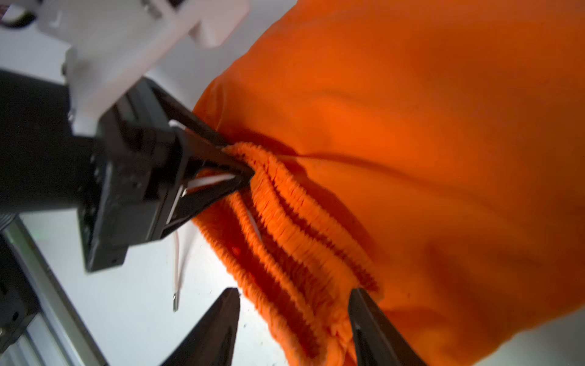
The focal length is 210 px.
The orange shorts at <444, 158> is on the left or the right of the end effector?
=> right
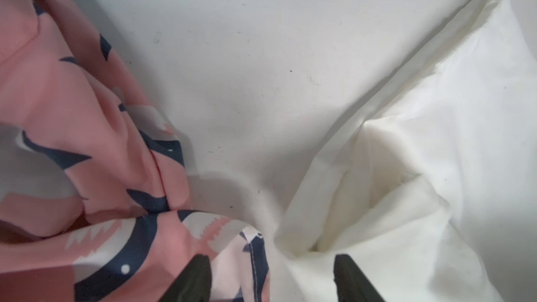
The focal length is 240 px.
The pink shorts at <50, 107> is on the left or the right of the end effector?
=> left
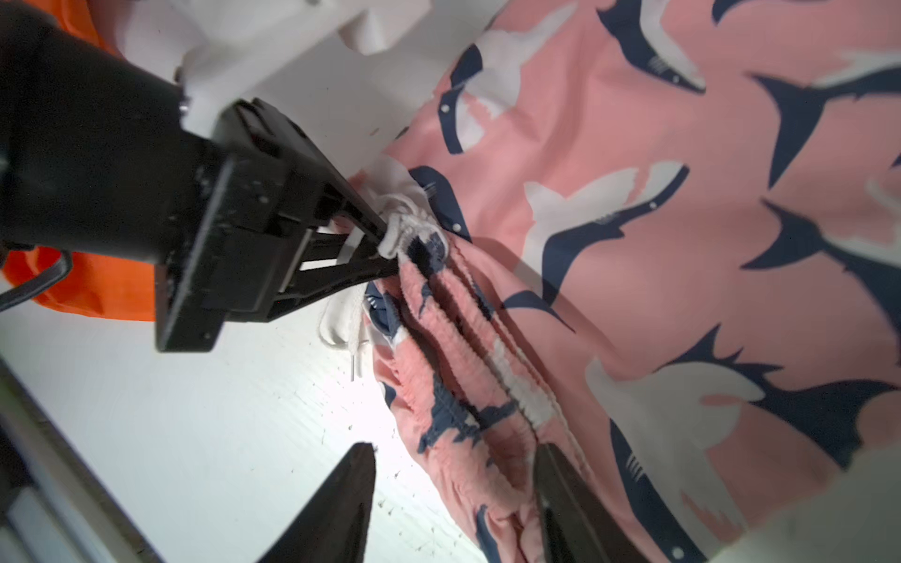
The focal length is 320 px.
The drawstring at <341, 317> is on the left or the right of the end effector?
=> left
